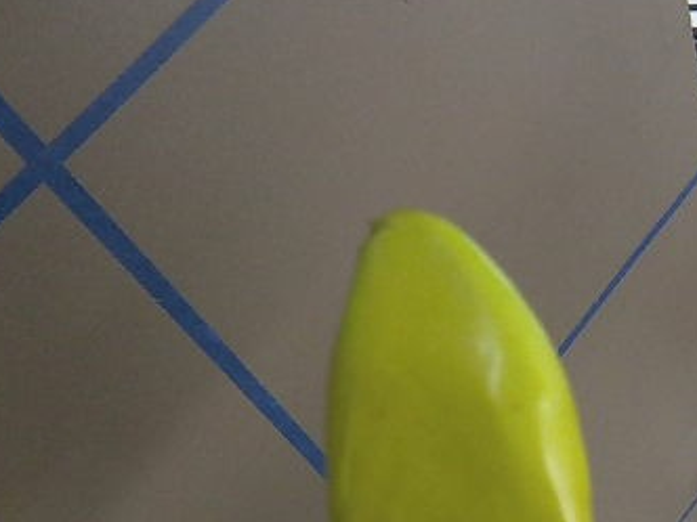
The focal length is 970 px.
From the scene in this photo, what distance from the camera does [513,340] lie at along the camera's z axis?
0.143 meters

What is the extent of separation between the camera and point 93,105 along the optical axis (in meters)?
0.392

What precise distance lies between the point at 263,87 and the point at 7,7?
0.121m

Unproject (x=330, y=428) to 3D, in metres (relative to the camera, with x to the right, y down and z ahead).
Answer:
(-0.003, 0.026, 0.152)

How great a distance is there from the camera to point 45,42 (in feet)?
1.214

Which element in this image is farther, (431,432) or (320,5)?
(320,5)

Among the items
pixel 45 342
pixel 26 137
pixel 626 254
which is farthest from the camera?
pixel 626 254

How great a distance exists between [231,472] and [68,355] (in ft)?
0.428

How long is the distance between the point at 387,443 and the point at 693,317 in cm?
75.9

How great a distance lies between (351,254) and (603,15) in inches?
9.07

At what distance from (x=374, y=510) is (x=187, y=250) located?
12.54 inches

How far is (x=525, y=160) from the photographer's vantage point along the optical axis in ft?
1.954

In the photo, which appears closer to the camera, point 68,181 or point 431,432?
point 431,432

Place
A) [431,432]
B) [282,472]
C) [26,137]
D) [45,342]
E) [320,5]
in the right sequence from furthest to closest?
[282,472], [320,5], [45,342], [26,137], [431,432]

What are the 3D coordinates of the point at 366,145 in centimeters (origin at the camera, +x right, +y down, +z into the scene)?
(0.9, -5.9, 49.9)

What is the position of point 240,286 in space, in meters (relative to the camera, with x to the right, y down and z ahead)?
(-0.052, 0.012, 0.475)

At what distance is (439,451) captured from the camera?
0.450 feet

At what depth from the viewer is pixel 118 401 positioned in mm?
450

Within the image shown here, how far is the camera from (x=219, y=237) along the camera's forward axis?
0.456 meters

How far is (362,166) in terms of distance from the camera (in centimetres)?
50.3

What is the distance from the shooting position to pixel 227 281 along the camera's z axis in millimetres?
470

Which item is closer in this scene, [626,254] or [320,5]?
[320,5]

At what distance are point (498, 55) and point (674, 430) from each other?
1.638 feet
